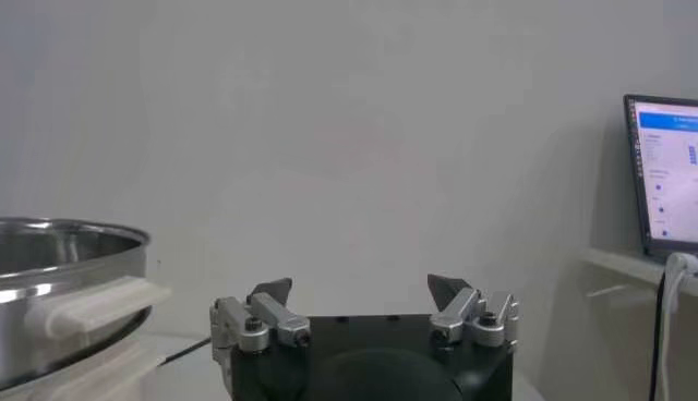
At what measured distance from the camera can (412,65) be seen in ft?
1.92

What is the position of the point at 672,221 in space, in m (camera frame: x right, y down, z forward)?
(0.450, 0.021, 0.498)

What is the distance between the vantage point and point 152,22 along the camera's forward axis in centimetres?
60.6

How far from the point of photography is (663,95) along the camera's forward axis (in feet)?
1.89

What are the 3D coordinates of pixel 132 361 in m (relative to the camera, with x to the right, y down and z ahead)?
(-0.191, 0.135, 0.311)

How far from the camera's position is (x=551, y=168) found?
58.5 cm

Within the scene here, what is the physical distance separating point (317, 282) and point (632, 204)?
0.54m

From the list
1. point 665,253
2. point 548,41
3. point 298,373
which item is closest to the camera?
point 298,373

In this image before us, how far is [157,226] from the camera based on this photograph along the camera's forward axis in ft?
2.07

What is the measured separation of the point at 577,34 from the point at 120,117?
77.5 cm

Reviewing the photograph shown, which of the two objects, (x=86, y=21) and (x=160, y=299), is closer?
(x=160, y=299)

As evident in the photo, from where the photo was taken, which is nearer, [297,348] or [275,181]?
[297,348]

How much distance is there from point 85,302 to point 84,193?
0.48 metres

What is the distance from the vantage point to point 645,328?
0.59 metres

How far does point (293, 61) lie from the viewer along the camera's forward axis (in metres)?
0.59

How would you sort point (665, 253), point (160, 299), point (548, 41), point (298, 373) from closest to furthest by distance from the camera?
point (298, 373) < point (160, 299) < point (665, 253) < point (548, 41)

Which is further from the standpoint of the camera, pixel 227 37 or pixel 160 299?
pixel 227 37

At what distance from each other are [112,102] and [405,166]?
517 millimetres

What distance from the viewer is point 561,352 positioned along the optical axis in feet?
2.00

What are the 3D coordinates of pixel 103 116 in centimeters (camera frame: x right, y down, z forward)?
(-43.4, -15.9, 62.2)

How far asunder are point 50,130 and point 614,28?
0.96 metres

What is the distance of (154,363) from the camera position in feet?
1.08

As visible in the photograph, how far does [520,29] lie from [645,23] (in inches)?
7.61
